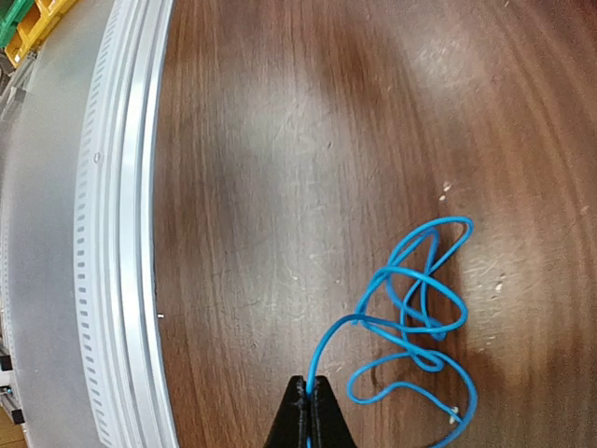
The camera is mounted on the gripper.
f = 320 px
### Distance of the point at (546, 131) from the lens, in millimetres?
109

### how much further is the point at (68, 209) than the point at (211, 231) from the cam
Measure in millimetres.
87

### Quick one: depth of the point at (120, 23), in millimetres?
273

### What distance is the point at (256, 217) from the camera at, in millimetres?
167

